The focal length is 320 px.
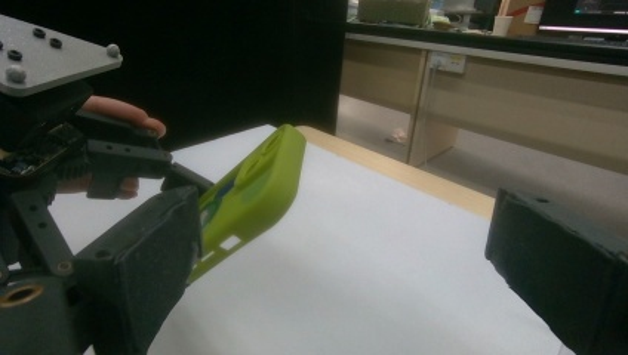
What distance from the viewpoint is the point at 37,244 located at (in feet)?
0.45

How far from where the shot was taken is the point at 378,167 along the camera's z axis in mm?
550

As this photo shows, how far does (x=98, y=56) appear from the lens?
15.3 cm

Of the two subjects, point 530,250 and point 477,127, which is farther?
point 477,127

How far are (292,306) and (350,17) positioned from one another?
1.93 metres

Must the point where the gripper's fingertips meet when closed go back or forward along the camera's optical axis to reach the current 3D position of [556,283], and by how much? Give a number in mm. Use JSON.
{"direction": "back", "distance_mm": 41}

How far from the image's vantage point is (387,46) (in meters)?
1.75

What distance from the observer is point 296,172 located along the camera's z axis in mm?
146

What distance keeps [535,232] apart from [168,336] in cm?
26.6

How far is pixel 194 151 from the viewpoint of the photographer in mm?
542

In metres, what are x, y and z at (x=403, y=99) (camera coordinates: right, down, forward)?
(0.506, -0.446, 1.802)

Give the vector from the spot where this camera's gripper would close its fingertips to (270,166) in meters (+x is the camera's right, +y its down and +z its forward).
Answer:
(-0.029, -0.014, 0.040)

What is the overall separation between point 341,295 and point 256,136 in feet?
1.27

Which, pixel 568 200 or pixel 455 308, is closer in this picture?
pixel 455 308

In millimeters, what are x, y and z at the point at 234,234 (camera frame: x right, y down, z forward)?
(-33, 24, 137)

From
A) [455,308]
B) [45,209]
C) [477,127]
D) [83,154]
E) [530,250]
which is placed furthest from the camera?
[477,127]

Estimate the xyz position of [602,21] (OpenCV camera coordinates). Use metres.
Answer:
(1.296, -0.710, 1.439)

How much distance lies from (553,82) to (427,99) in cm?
55.0

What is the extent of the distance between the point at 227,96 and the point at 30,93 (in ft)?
4.12

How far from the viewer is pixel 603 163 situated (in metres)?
1.29

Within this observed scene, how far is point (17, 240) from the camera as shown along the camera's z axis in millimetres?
142

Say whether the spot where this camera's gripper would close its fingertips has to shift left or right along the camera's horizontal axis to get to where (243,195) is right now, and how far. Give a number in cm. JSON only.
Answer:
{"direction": "left", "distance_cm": 4.2}

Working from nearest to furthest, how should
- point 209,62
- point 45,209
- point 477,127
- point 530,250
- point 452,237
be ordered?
1. point 530,250
2. point 45,209
3. point 452,237
4. point 209,62
5. point 477,127

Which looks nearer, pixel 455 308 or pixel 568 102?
pixel 455 308

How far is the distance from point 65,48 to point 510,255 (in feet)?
0.63

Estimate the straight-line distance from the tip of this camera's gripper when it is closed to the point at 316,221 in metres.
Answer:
0.28

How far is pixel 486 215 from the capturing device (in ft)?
1.42
